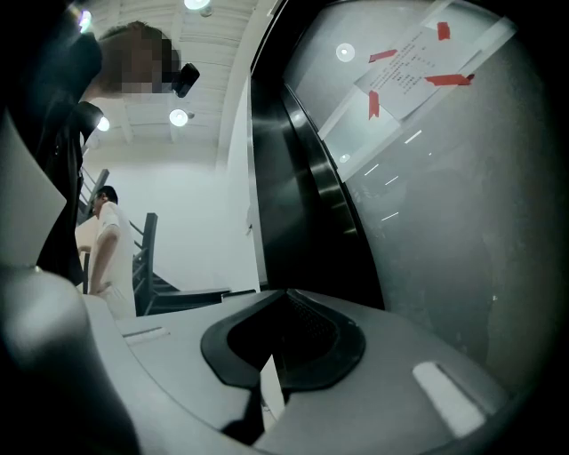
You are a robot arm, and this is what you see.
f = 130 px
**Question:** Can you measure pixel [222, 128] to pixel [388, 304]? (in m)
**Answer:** Roughly 5.109m

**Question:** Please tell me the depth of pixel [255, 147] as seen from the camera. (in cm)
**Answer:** Roughly 41.1cm

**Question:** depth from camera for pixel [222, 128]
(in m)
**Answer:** Roughly 3.519m

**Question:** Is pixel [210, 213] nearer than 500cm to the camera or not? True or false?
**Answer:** True

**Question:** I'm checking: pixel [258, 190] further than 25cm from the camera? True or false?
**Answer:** True

